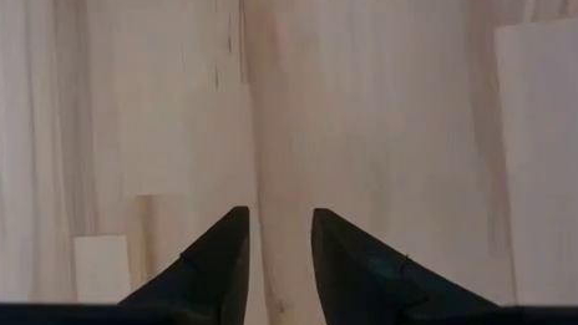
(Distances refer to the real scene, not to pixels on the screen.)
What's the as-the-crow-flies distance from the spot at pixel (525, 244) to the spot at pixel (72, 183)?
28.0 cm.
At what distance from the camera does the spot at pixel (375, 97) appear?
23.9 cm.
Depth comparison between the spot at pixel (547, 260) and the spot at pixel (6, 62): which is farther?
The spot at pixel (6, 62).
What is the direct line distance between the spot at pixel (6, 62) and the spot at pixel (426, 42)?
28.4 cm.
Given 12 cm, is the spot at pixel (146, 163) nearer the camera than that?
No.
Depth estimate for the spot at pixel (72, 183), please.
26.4 cm.
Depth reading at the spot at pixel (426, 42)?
23.6 cm.
